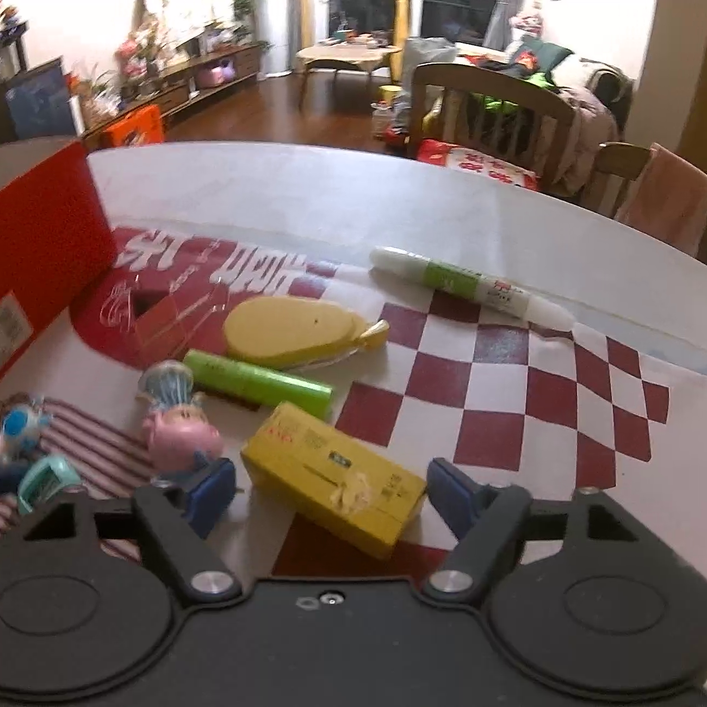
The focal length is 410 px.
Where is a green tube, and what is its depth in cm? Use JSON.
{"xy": [255, 384], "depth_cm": 19.3}
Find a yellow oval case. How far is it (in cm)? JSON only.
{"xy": [273, 332], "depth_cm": 21.2}
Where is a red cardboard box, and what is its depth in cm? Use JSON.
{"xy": [13, 234], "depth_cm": 18.5}
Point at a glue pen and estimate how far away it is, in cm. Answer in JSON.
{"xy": [488, 290], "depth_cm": 23.1}
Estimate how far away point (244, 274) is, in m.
0.27
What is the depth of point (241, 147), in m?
0.41
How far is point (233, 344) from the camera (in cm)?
20.7
